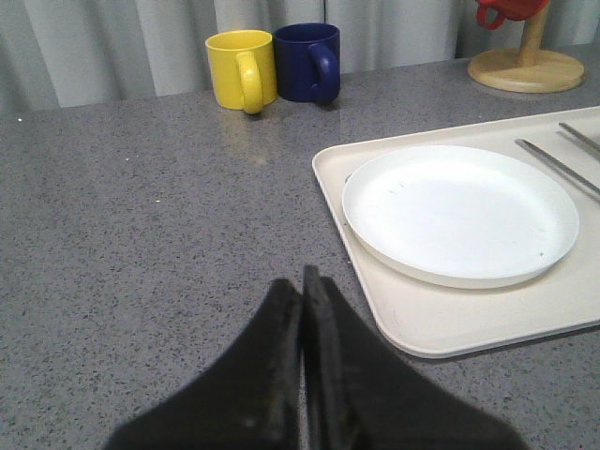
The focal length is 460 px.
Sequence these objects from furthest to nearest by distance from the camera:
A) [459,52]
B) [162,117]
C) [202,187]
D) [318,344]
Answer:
1. [459,52]
2. [162,117]
3. [202,187]
4. [318,344]

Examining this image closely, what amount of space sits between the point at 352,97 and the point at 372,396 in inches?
23.06

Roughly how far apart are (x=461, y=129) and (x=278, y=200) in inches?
8.72

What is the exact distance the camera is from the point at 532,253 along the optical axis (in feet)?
1.14

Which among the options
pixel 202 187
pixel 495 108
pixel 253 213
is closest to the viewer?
pixel 253 213

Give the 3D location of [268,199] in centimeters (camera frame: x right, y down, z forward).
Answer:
(-3.1, -0.5, 43.8)

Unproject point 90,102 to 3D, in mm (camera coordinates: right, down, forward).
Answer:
(-305, -147, 672)

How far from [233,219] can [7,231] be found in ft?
0.69

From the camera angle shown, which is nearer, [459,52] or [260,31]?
[260,31]

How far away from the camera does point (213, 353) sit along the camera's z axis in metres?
0.30

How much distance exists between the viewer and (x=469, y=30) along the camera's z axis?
705mm

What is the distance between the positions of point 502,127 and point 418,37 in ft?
0.80

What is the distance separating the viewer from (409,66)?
2.311 ft

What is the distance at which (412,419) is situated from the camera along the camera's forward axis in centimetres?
6.1

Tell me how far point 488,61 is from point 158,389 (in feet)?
2.00

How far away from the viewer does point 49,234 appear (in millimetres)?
417

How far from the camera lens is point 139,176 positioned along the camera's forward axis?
0.49 meters

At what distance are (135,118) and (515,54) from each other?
1.790 feet

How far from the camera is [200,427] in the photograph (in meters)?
0.06

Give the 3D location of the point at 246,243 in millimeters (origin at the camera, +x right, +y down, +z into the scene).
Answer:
(-46, 33, 388)

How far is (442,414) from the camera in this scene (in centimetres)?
6.2

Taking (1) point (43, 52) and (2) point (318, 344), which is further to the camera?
(1) point (43, 52)
